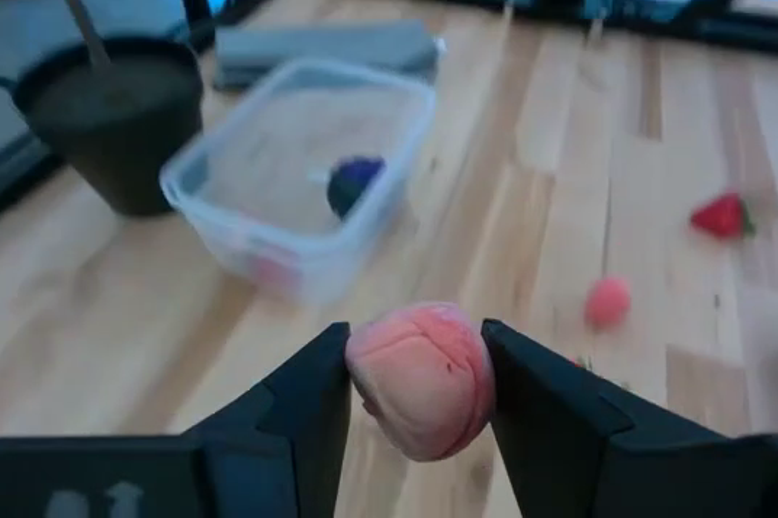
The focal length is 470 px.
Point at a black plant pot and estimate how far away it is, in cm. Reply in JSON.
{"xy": [115, 141], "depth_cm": 29.3}
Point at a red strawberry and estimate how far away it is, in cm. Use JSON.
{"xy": [722, 218], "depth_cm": 34.8}
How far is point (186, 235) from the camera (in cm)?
35.6
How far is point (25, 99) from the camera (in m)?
0.313
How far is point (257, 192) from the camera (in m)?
0.386
